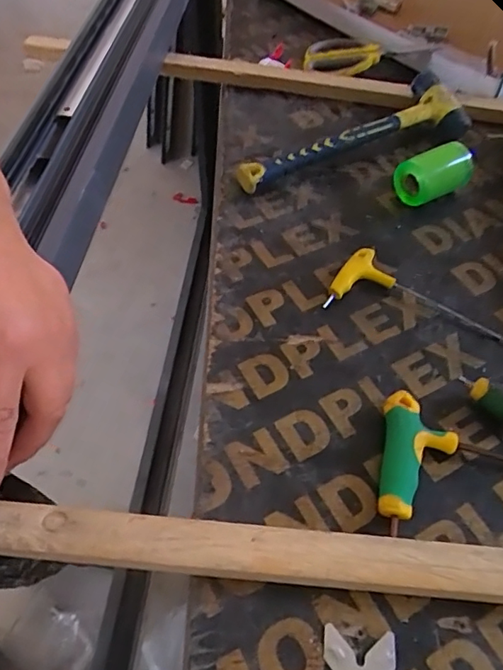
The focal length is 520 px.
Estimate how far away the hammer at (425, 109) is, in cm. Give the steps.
Edges: (235, 171), (465, 111)
True size across the view ≈ 23.8 cm
Size in pixels = sqrt((465 - 235)^2 + (171 - 111)^2) = 238 px
Depth = focal length * true size / size in pixels = 520 * 23.8 / 238 = 52.0 cm
